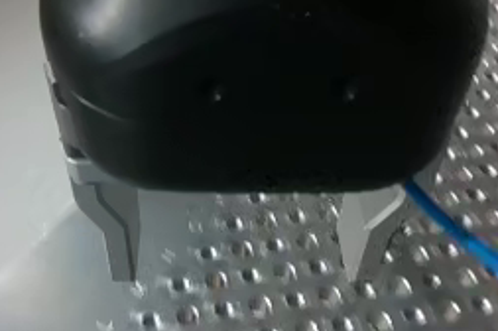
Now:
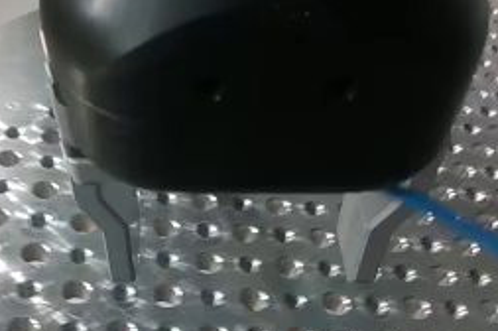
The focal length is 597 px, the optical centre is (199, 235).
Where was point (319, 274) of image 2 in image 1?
out of view
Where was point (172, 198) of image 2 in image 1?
[369, 288]
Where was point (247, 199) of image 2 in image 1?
[434, 275]
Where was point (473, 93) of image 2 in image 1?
out of view
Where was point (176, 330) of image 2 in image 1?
out of view
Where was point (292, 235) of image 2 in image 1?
[488, 302]
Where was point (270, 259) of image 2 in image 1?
[479, 330]
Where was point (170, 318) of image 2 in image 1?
out of view
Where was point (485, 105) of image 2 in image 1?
out of view
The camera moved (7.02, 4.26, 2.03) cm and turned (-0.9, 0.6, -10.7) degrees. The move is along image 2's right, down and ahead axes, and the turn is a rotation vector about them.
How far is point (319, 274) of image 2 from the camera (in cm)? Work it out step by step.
In image 1: out of view, so can't triangulate
Depth ≈ 20.6 cm
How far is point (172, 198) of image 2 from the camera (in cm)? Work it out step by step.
In image 1: (369, 288)
Lens distortion: small
Without the rotation = (369, 288) rotated by (0.9, -0.6, 10.7) degrees = (350, 308)
Shift in x = 350 − 172 = 178 px
Pixels from centre = 350 − 199 = 151 px
Depth = (focal length × move right − pixels from centre × move ahead) / shift = (597 × 7.02 − 151 × 2.03) / 178 = (4190.94 − 306.53) / 178 = 3884.41 / 178 = 21.8 cm
